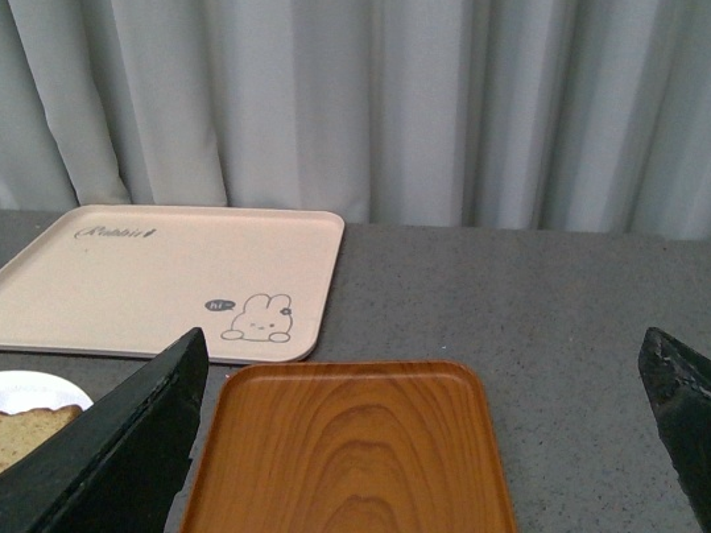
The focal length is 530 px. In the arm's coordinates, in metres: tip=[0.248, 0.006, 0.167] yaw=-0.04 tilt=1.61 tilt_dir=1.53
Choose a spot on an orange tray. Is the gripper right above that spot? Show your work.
Orange tray: pixel (333, 447)
Where the gripper would land: below the picture
Error right in the picture: about -0.045 m
Error up in the picture: about 0.195 m
Picture right, in the arm's axes = (cos(yaw), sin(yaw)) = (cos(-0.04), sin(-0.04)) = (0.999, -0.040)
Picture up, in the arm's axes = (-sin(yaw), cos(yaw)) = (0.040, 0.999)
Move = error right * picture right + error up * picture up = -0.045 * (0.999, -0.040) + 0.195 * (0.040, 0.999) = (-0.037, 0.197) m
Goal = tip + move = (0.248, 0.006) + (-0.037, 0.197) = (0.211, 0.203) m
Length of the move = sqrt((-0.037)^2 + 0.197^2) = 0.200 m
Lined up (within 0.02 m)? 0.200 >= 0.02, so no
